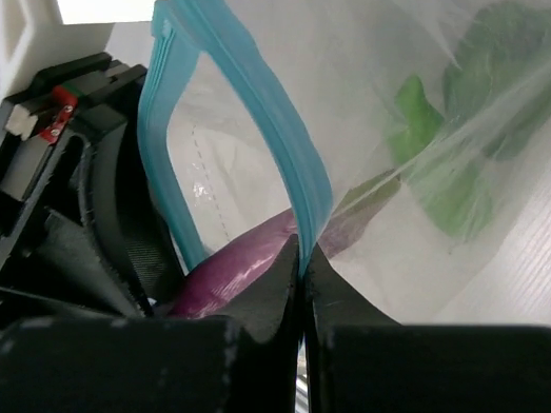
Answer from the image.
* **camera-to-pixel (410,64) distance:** 0.311 m
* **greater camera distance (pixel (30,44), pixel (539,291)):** pixel (539,291)
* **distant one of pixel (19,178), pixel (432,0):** pixel (432,0)
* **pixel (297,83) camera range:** 0.351 m
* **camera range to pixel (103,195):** 0.167 m
